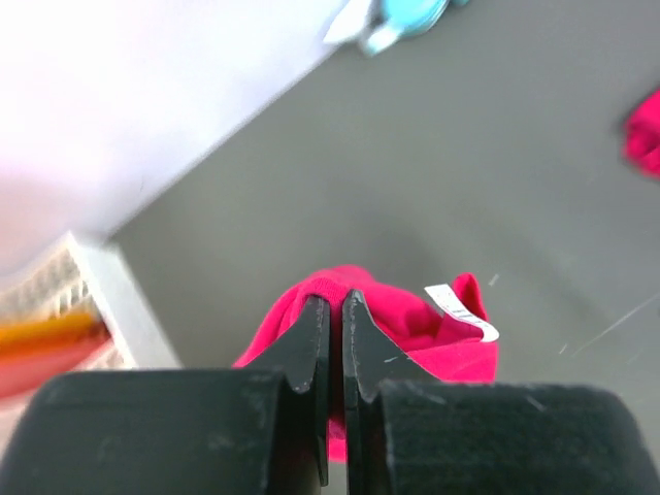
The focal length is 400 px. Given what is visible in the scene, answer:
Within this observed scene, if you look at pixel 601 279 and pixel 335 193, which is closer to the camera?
pixel 601 279

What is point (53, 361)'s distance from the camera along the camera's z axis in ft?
1.348

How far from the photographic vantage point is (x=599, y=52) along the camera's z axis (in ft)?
1.691

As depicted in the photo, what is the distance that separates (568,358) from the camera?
0.458 meters

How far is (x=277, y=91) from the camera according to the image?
23.33 inches

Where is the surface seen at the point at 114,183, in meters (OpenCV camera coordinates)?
(-0.298, -0.088, 0.541)

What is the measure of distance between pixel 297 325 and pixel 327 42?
0.564 meters

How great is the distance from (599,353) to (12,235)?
0.725 metres

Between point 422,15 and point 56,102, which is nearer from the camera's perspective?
point 56,102

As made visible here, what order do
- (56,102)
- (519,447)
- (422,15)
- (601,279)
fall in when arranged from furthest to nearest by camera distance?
1. (422,15)
2. (601,279)
3. (56,102)
4. (519,447)

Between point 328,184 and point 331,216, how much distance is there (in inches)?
1.83

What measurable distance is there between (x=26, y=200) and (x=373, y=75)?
47.8 centimetres

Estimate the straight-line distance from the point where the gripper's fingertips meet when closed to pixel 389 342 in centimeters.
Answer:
5.6

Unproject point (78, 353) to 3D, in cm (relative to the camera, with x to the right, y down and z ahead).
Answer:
(-28.2, 11.6, 43.9)

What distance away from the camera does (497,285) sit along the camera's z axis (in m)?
0.490

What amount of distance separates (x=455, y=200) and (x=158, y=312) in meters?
0.445

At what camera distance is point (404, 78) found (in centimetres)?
56.8

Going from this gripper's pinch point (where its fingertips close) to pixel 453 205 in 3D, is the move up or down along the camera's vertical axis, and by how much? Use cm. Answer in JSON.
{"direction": "up", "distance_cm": 7.4}

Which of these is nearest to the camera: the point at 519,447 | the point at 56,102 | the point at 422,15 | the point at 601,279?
the point at 519,447

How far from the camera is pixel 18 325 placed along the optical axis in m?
0.396

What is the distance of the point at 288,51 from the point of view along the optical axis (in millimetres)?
542

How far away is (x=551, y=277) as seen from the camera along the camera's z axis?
478 mm

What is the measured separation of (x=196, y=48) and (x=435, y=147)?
318 mm

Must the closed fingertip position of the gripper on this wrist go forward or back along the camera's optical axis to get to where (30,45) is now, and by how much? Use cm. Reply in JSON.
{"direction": "forward", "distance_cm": 20.4}

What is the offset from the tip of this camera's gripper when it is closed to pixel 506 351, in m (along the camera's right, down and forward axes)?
(0.202, 0.103, 0.324)

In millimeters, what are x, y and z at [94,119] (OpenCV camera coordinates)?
(-270, -145, 447)

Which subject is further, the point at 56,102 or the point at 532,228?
the point at 532,228
